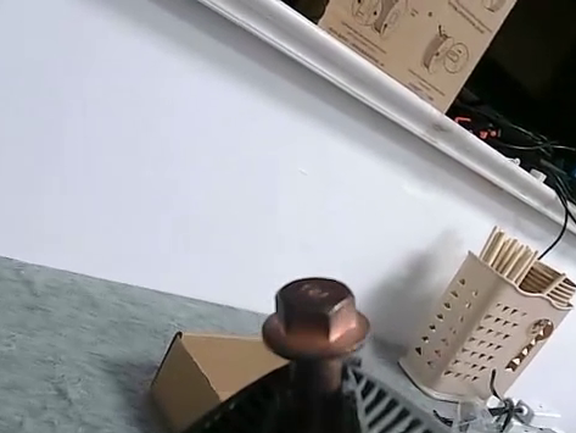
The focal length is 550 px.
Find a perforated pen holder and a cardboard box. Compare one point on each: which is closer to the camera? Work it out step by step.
Perforated pen holder: pixel (486, 326), depth ≈ 60.7 cm
Cardboard box: pixel (429, 43), depth ≈ 55.1 cm
Depths: 55.1 < 60.7
Closer: cardboard box
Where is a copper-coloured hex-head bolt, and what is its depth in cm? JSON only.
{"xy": [316, 323], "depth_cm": 9.8}
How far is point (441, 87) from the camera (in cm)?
58.4
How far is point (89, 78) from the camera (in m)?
0.395
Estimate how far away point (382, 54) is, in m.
0.533
